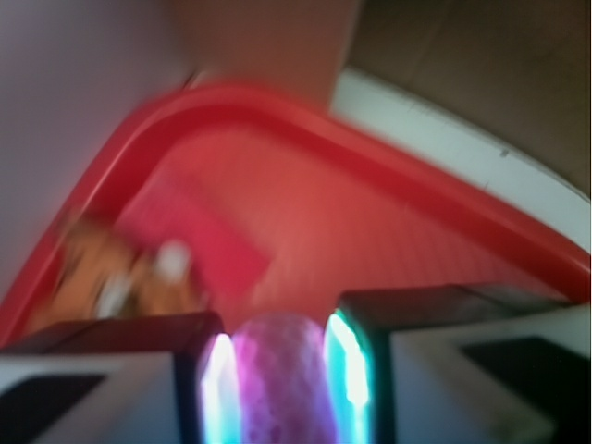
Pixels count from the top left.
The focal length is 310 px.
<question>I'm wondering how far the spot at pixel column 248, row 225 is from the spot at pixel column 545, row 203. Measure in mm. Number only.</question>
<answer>166</answer>
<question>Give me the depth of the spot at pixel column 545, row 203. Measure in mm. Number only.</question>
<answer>160</answer>
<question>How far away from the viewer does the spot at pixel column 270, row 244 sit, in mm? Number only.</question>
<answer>155</answer>
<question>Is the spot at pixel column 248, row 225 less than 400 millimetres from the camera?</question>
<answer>Yes</answer>
